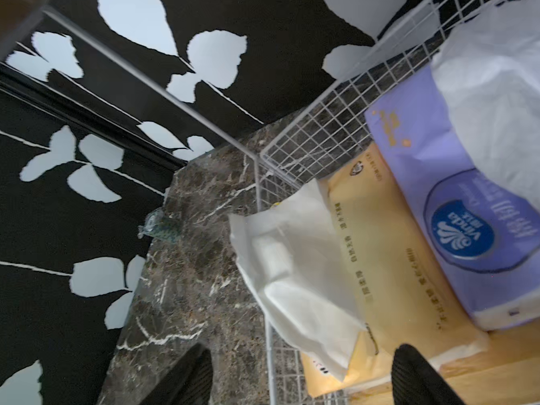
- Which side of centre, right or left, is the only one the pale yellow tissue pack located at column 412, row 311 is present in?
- right
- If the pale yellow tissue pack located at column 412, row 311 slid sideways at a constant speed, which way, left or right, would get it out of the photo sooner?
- right
